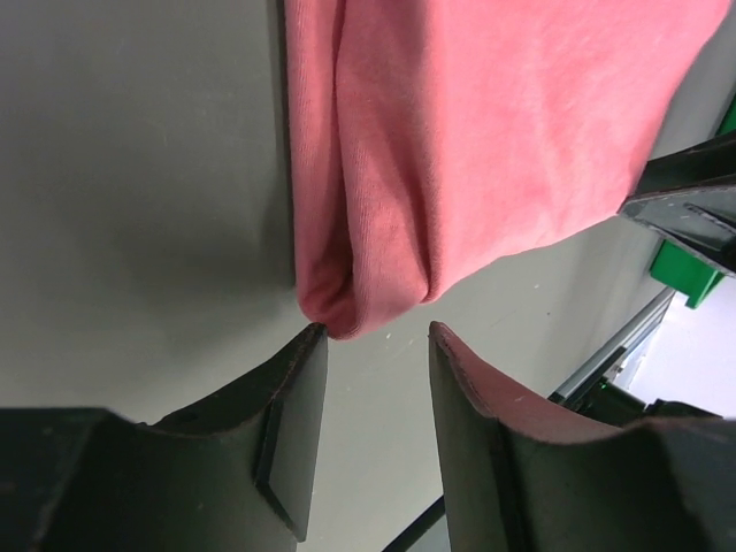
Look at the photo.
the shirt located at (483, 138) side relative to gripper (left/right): right
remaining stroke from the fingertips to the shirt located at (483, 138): 2.5 inches
